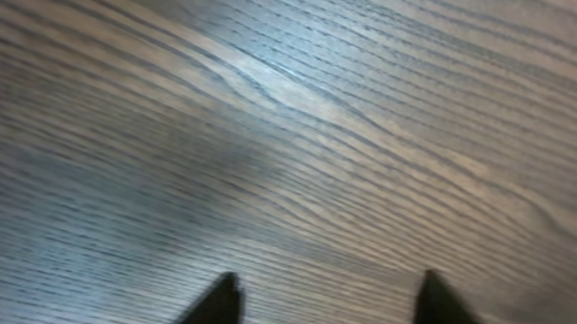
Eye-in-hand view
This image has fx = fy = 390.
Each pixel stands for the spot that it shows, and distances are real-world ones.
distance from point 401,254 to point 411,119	3 inches
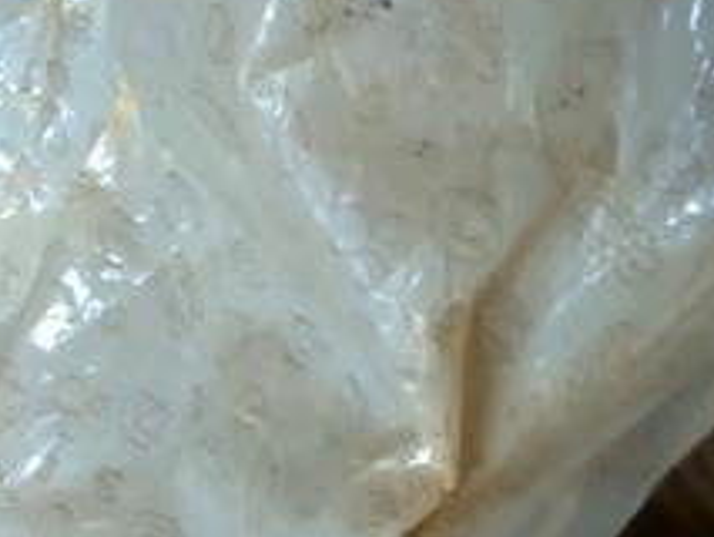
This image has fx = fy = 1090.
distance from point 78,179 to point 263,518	2 inches
